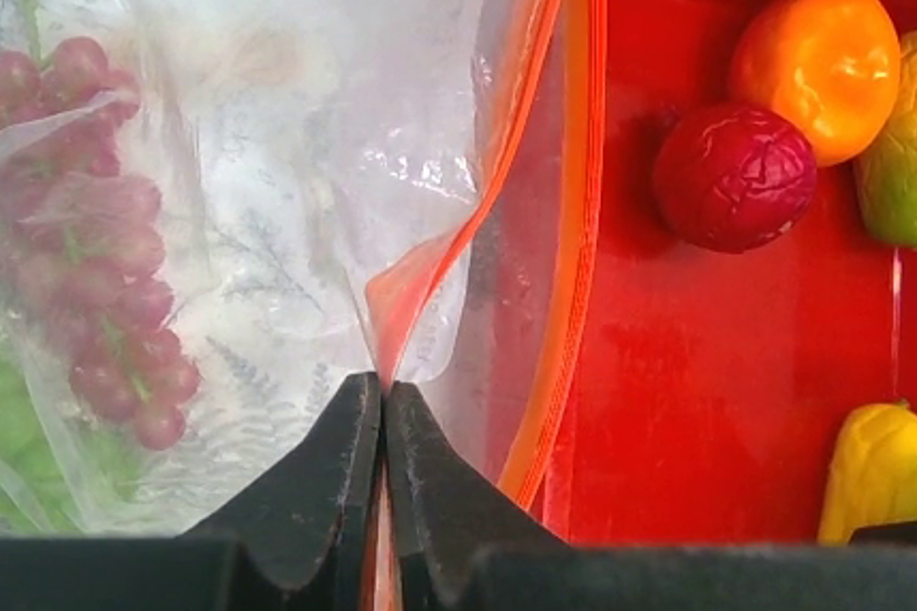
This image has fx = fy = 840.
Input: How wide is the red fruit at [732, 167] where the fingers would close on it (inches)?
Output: About 2.5 inches
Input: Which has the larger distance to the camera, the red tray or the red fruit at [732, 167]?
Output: The red tray
